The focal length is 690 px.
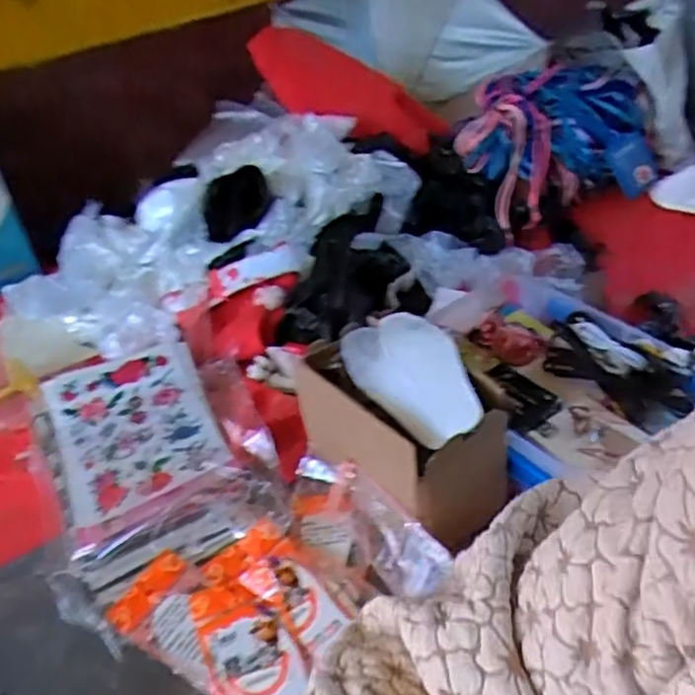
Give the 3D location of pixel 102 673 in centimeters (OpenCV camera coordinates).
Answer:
(-24.0, 31.9, 67.8)

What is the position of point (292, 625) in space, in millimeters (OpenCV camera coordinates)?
(-53, 267, 664)

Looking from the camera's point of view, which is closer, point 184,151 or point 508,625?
point 508,625

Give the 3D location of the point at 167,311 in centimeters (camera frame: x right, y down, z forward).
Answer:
(-26.5, -5.3, 101.7)

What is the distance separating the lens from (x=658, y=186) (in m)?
1.228

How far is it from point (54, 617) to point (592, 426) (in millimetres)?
595

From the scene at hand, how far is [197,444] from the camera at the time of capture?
0.837 meters

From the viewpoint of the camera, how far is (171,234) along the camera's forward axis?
3.642ft

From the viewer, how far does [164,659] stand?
669mm

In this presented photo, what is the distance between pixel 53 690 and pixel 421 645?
0.574 m

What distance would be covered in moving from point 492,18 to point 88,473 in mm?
1317

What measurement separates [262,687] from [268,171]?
872 millimetres

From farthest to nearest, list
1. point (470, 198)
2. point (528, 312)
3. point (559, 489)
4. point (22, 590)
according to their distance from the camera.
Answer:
point (470, 198), point (528, 312), point (22, 590), point (559, 489)

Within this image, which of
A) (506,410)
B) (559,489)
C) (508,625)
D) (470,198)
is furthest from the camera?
(470,198)

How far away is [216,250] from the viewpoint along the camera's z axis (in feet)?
3.645

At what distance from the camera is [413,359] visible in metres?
0.697

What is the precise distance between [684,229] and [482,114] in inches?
15.90

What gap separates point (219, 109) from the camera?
4.577ft

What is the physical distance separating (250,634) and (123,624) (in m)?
0.137

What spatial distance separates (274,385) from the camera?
964mm

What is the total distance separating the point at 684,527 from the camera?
0.181m

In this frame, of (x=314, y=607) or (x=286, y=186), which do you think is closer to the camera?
(x=314, y=607)

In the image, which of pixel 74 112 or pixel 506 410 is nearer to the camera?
pixel 506 410
